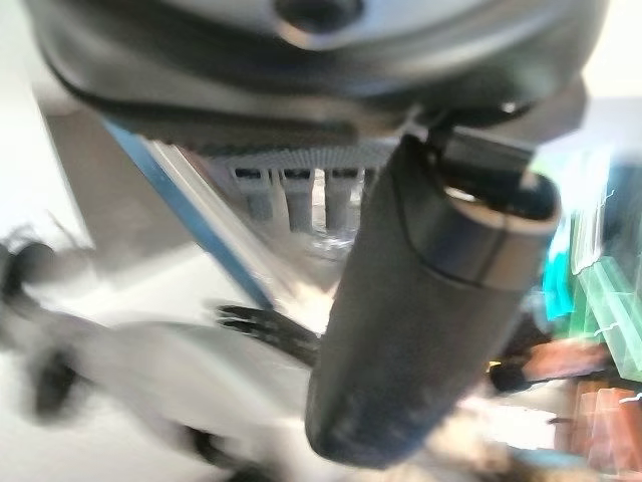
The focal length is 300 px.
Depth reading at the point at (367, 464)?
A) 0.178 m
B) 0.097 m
B
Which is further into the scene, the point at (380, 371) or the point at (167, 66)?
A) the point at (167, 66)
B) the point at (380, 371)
B
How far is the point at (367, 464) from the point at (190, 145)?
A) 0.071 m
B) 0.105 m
B
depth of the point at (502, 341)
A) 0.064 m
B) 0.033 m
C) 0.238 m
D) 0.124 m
A
